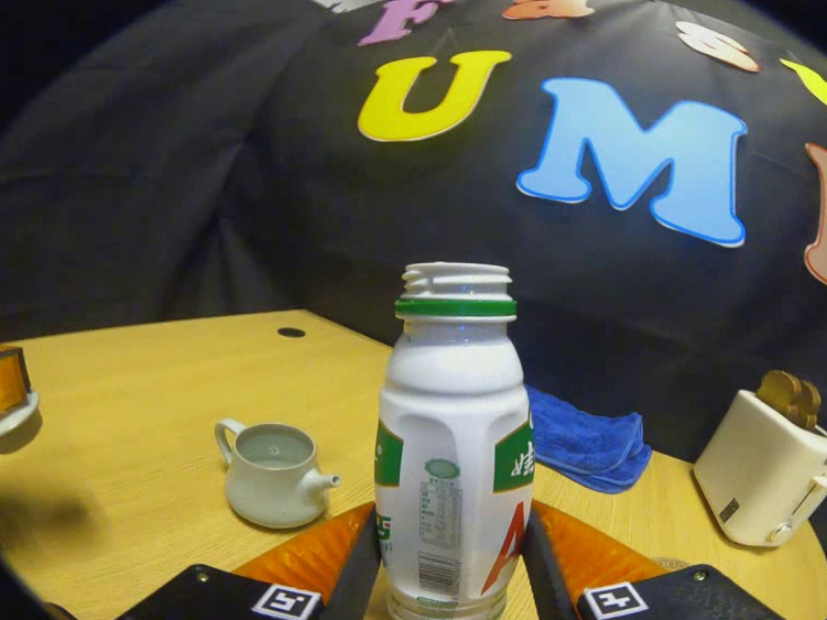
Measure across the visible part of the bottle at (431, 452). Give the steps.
Actual size ≈ 4.8 cm
Opposite edges: (376, 452), (533, 452)
Size in pixels = 533 - 376 = 157 px
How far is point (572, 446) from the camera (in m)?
0.399
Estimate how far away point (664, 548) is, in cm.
25.0
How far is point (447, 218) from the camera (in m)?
0.544
